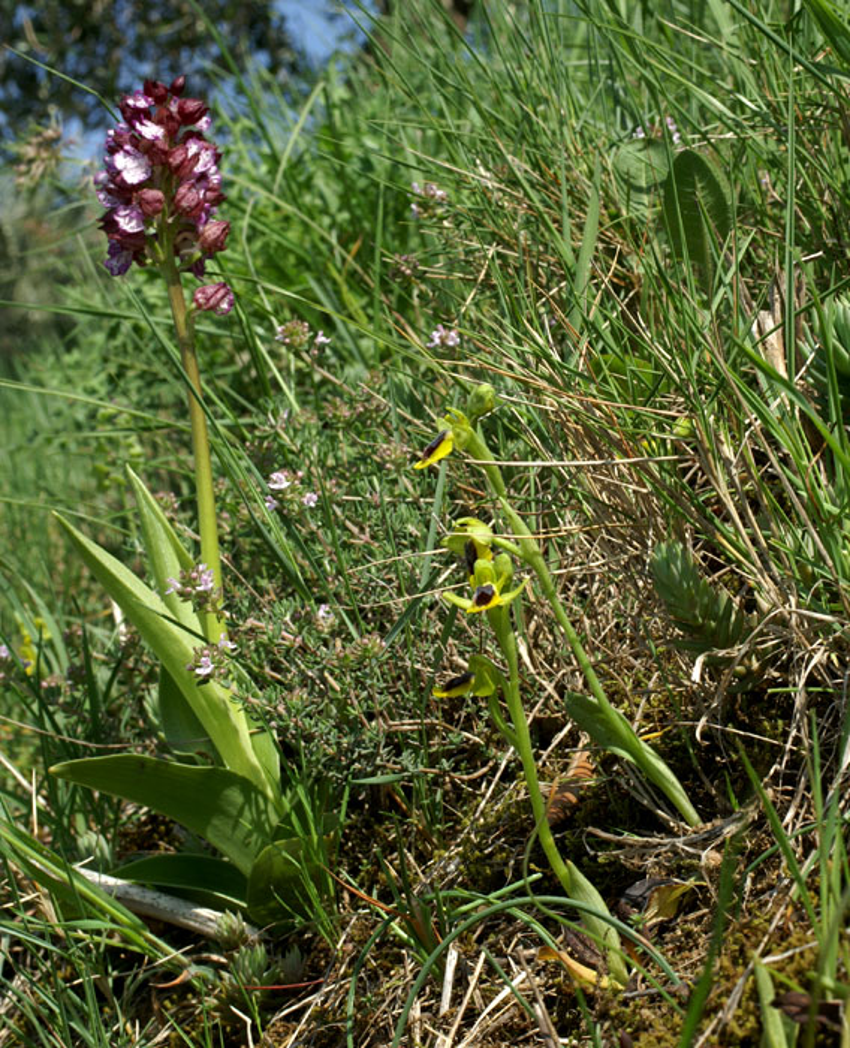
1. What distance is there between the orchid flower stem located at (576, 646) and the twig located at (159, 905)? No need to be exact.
0.17 m
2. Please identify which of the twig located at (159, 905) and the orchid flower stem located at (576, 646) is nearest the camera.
the orchid flower stem
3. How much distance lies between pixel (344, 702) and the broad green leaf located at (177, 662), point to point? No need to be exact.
0.05 m
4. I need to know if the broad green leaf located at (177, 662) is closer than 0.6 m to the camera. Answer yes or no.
yes
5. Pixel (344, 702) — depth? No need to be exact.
0.45 m
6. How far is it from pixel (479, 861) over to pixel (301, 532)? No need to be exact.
0.13 m
